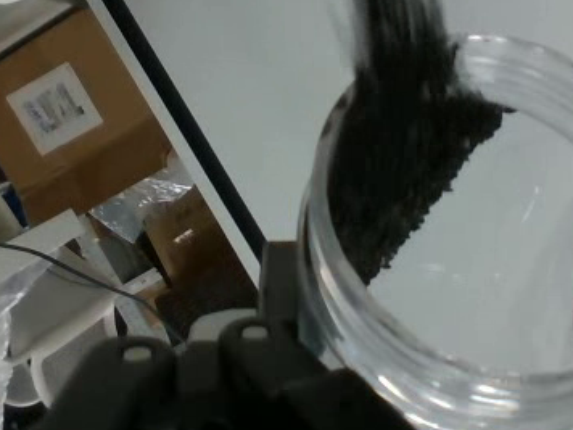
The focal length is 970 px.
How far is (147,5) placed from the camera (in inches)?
46.72

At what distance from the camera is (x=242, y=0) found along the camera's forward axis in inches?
45.52

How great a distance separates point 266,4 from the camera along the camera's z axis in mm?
1147

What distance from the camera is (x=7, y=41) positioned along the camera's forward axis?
4.307ft

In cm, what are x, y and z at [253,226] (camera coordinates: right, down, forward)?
(-3.2, 1.1, 95.1)

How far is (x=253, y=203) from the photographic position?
3.921ft

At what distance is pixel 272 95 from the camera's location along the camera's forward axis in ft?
3.811

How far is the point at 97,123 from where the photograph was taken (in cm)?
135.7

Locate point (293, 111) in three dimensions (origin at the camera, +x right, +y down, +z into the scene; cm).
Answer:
(0.9, -12.4, 115.8)

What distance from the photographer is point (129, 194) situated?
1.395m

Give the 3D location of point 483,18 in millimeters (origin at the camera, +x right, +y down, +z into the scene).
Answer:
(215, -214, 1052)

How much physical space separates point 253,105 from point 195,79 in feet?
0.268

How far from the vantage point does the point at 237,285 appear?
5.677ft
